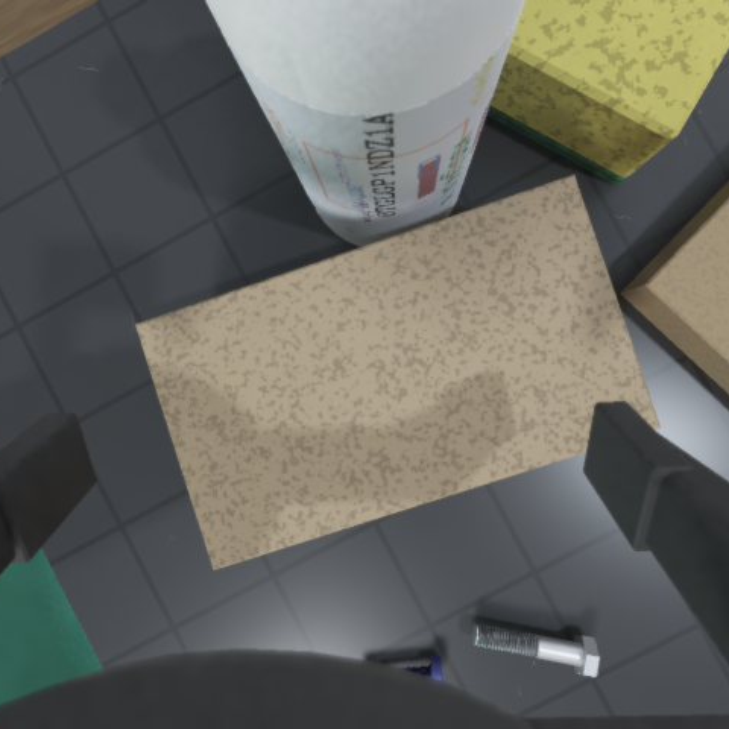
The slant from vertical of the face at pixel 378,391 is 90°.
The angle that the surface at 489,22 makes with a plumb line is 0°.
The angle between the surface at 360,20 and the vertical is 27°.
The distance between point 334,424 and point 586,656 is 5 inches.
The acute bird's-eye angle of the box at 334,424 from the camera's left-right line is 18°.
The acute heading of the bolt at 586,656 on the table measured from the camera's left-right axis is 10°.
